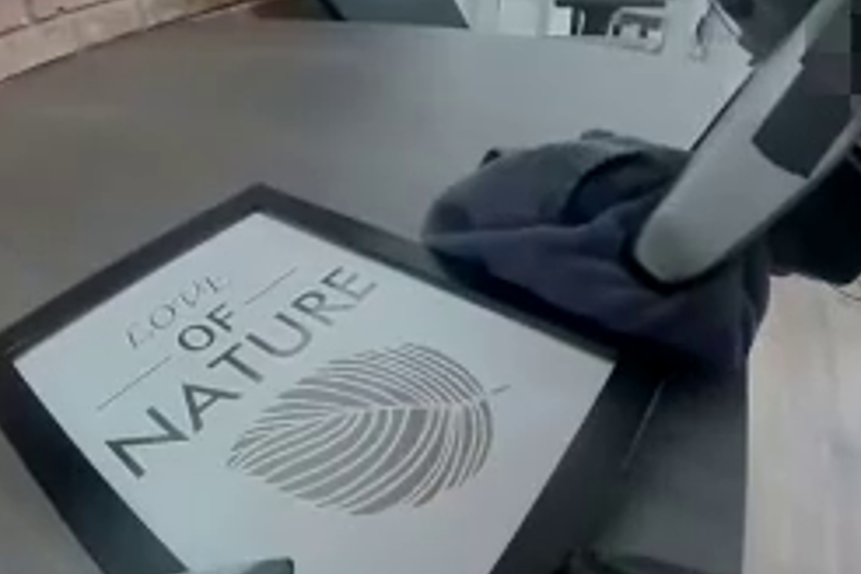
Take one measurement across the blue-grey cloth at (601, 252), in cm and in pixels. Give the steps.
Real span ≈ 6.3 cm
Endpoints: (572, 321), (648, 144)
Apparent span = √((648 − 572)² + (321 − 144)²) = 193 px
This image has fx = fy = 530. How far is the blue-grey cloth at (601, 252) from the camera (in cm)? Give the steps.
Depth = focal length × real span ÷ apparent span = 530 × 6.3 ÷ 193 = 17.3 cm
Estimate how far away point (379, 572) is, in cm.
11.7
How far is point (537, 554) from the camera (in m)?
0.119
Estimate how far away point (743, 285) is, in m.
0.152
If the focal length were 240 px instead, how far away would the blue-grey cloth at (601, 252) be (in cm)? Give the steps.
Depth = focal length × real span ÷ apparent span = 240 × 6.3 ÷ 193 = 7.8 cm
